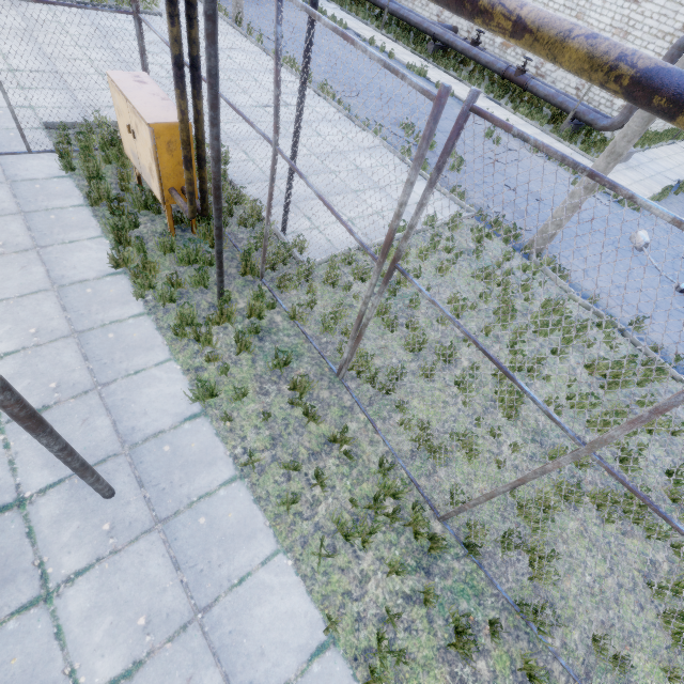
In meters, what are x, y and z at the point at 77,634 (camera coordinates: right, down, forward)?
(-2.44, 2.70, 3.16)

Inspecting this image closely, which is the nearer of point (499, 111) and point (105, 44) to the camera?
point (105, 44)

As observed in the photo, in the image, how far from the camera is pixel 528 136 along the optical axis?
2377 millimetres

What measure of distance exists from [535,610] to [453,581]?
1032 mm

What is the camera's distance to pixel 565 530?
495 cm

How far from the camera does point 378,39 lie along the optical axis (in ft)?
71.4

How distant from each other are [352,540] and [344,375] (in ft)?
7.56

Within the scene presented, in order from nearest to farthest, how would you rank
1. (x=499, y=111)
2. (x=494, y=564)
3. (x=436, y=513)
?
1. (x=494, y=564)
2. (x=436, y=513)
3. (x=499, y=111)

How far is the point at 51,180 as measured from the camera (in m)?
6.69

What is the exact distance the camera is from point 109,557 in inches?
139

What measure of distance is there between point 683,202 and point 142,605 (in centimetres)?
2464

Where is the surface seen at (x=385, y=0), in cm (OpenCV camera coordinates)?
(306, -2413, 2417)

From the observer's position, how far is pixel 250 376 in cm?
518

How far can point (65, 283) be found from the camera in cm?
536

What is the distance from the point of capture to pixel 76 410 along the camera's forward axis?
4297 millimetres

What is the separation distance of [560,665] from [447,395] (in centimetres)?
348

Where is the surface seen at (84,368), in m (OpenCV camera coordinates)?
(-3.49, 0.36, 4.64)

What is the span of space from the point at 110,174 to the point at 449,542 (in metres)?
9.21

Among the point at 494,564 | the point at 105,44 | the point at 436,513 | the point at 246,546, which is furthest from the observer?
the point at 105,44

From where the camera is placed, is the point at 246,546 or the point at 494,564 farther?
the point at 494,564

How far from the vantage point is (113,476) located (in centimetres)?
398

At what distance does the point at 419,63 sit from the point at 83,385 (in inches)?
971

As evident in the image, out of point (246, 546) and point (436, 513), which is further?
point (436, 513)
